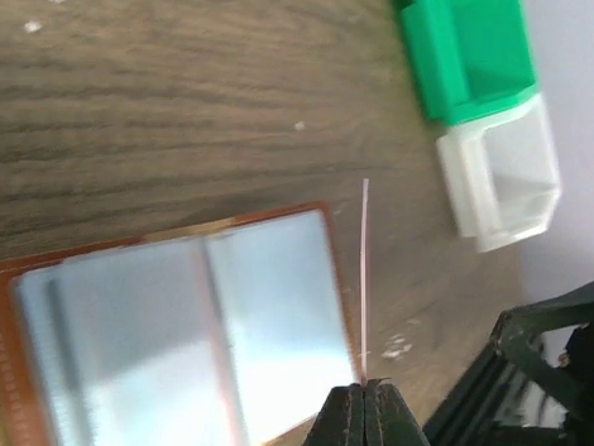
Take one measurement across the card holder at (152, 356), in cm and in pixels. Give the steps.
True size ~ 14.4 cm
Edges: (1, 410), (354, 344)
Size in the image = sqrt((354 - 1)**2 + (410 - 344)**2) = 359 px
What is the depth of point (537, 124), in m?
0.559
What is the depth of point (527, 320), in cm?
18.7
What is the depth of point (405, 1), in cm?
46.0
